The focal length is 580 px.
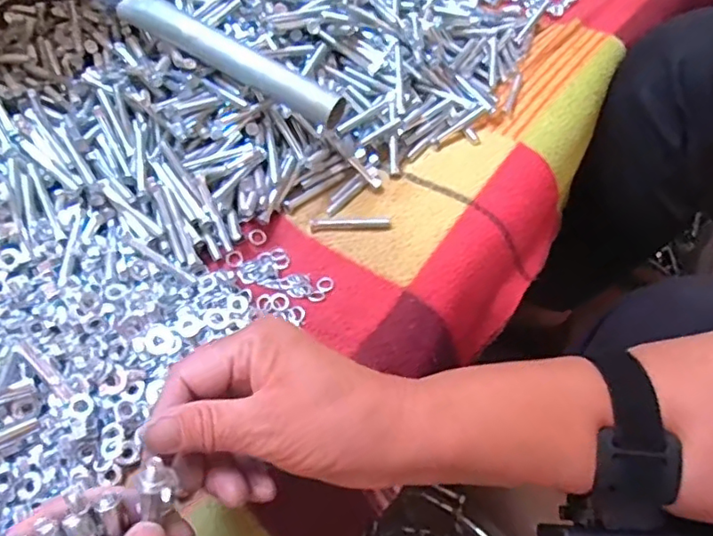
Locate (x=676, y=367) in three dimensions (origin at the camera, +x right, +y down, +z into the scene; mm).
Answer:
(149, 46, 272)

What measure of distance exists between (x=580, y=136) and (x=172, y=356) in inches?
15.58

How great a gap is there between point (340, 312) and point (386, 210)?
98mm

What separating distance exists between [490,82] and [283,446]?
1.326 ft

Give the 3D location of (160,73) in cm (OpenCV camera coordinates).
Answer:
(-14.6, -14.5, 43.2)

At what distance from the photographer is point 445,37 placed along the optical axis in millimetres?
536

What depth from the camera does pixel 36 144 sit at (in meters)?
0.398

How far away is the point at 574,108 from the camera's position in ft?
1.695

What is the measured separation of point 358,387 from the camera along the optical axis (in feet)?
0.846

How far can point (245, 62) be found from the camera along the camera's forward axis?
0.405 meters

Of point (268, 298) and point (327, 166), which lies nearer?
point (268, 298)

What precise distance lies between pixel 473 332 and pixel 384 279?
0.254 ft

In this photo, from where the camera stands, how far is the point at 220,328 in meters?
0.371

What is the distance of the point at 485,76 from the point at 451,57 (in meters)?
0.036

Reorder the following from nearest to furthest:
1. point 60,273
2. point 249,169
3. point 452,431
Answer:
point 452,431 → point 60,273 → point 249,169

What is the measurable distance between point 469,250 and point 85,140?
283mm

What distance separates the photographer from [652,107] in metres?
0.509

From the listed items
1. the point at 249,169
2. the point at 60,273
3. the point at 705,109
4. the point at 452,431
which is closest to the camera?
the point at 452,431

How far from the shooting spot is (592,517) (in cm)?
27.9

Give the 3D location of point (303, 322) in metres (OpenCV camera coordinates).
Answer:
(-0.034, 0.035, 0.377)

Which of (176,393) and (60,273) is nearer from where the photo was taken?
(176,393)

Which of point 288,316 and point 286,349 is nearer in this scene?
point 286,349

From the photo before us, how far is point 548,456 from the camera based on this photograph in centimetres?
25.3
